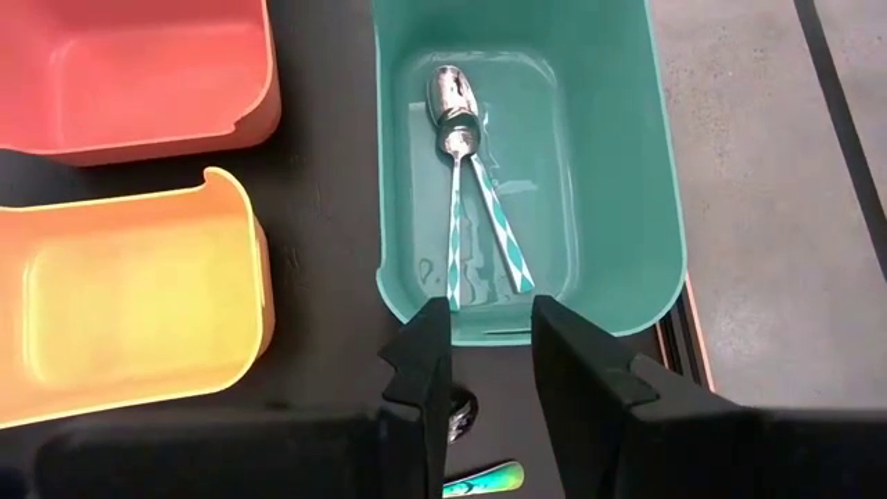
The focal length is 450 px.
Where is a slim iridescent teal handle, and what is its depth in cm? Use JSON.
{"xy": [519, 272], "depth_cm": 37.5}
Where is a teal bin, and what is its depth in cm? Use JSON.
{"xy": [556, 57], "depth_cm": 40.8}
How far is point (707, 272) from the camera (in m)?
1.270
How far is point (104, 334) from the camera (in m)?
0.339
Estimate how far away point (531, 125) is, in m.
0.407
